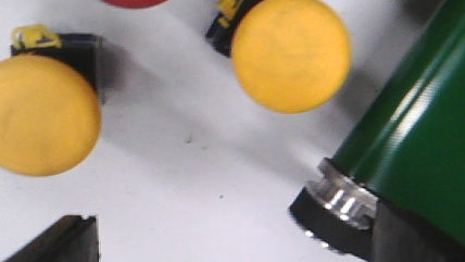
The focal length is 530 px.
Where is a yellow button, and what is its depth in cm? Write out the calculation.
Location: (33, 108)
Edges: (34, 55), (34, 175)
Apparent size = 175 - 55 = 120 px
Actual size ~ 3.7 cm
Distance = focal length * actual size / apparent size = 530 * 3.7 / 120 = 16.3 cm
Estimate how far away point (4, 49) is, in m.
0.22
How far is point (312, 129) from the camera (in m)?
0.26
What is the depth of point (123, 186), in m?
0.25
